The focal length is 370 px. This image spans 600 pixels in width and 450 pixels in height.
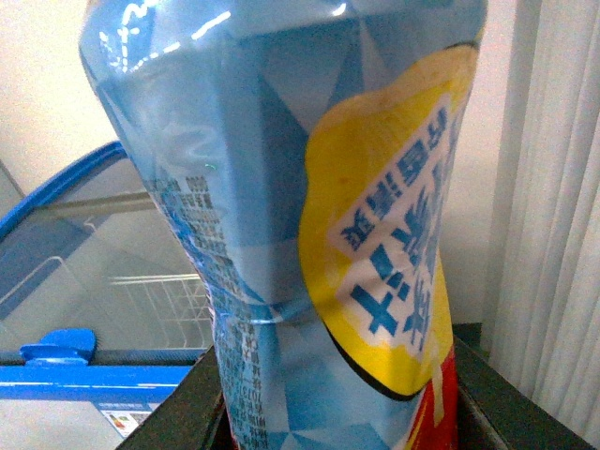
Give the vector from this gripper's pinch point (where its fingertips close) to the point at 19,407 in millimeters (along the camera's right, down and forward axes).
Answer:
(-321, 176, 312)

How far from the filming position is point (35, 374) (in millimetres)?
393

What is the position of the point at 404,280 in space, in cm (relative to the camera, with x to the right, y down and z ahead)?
(1.7, 0.9, 6.2)

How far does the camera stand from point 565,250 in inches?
20.33

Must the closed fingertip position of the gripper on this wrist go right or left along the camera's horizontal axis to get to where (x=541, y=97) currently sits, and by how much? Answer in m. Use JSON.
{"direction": "right", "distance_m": 0.326}

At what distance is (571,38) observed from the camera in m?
0.428

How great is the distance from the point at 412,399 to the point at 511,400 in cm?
1.8

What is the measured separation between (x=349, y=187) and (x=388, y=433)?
0.041 m

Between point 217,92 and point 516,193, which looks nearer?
point 217,92

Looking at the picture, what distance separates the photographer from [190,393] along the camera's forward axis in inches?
2.63

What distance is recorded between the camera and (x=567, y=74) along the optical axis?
1.459 feet

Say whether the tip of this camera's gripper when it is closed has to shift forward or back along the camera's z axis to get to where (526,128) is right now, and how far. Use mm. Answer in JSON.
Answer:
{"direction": "forward", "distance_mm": 475}

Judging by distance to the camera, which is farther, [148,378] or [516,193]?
[516,193]

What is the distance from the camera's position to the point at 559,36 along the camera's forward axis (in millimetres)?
451

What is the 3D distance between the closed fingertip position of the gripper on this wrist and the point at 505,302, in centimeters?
80.9

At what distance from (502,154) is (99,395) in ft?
2.414

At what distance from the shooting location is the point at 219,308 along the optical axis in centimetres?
6.2

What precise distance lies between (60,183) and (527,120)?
33.10 inches

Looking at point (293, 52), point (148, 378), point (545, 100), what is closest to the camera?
point (293, 52)

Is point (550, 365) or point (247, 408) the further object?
point (550, 365)

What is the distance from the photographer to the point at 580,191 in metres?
0.459

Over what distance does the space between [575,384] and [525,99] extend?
44.0 centimetres

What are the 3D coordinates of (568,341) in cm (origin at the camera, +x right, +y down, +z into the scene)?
(40.1, 16.8, 55.3)

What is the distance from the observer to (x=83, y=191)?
689 millimetres

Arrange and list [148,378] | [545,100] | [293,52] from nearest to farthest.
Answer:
[293,52]
[148,378]
[545,100]

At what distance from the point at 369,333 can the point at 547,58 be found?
57.8cm

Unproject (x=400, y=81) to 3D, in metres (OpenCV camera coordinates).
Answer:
(0.014, -0.021, 0.053)
